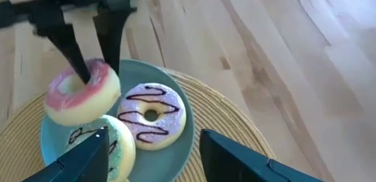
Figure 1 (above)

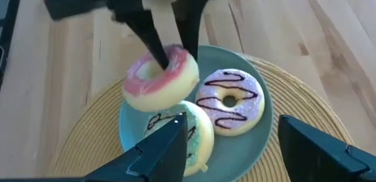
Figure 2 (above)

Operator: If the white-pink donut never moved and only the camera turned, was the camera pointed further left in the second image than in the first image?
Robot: yes
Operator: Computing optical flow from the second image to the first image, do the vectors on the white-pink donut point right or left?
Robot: left
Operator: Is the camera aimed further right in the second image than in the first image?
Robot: no
